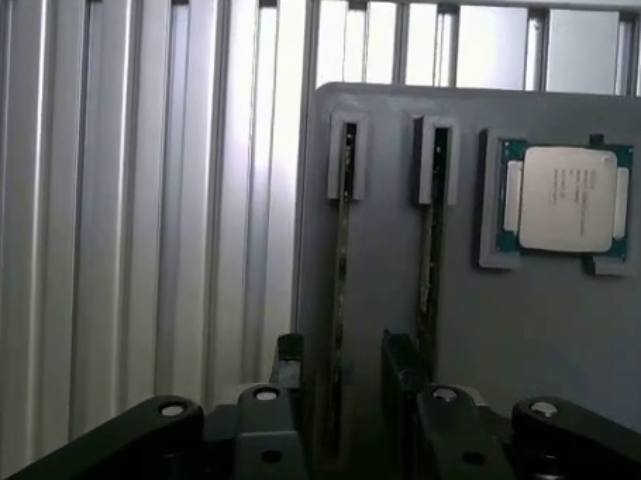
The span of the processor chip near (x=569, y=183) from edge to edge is 1.5 in.
